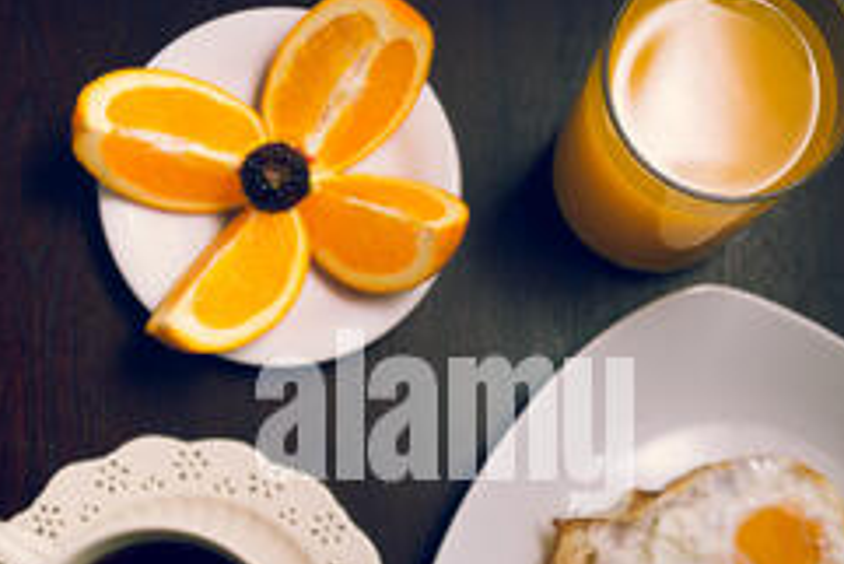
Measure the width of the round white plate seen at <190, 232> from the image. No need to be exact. ~13 cm
